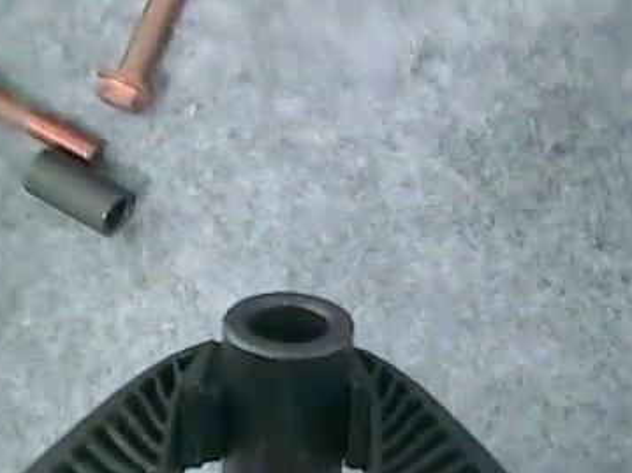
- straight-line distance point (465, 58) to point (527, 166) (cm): 4.1
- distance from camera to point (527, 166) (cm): 25.2
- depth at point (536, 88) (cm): 25.5
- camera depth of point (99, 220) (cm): 26.7
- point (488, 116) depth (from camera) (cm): 25.7
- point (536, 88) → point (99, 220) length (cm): 15.0
